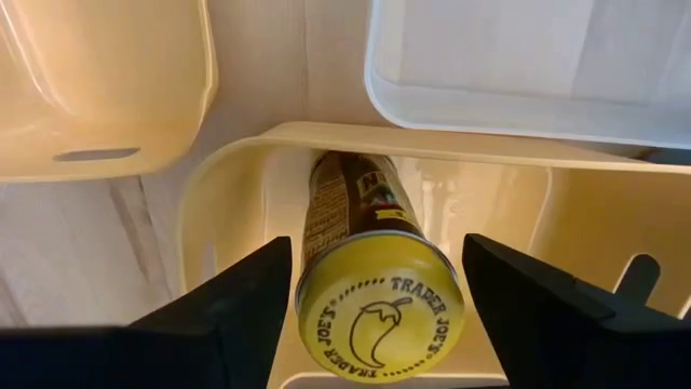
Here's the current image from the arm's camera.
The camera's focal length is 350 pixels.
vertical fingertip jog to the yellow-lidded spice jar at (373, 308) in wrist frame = Down 0.007m.
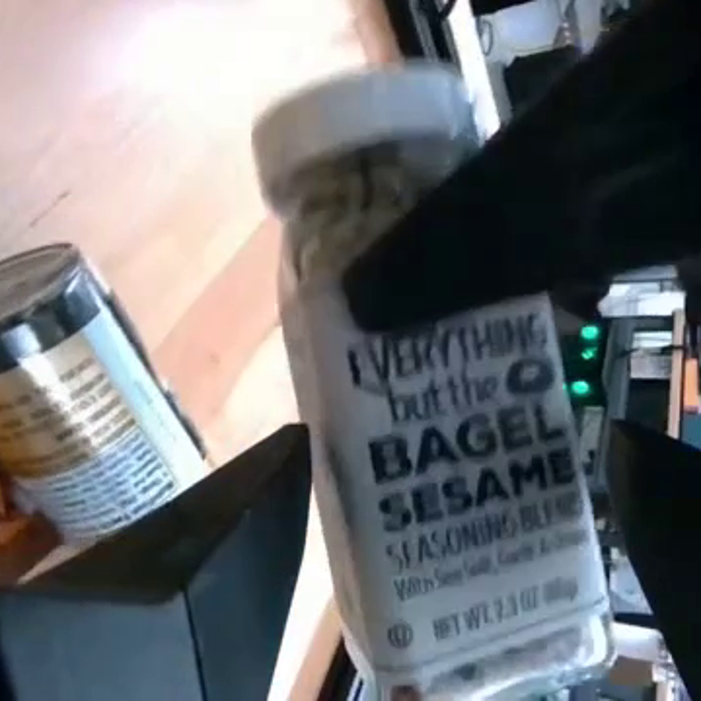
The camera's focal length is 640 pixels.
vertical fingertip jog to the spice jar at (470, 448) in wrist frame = Up 0.004m.
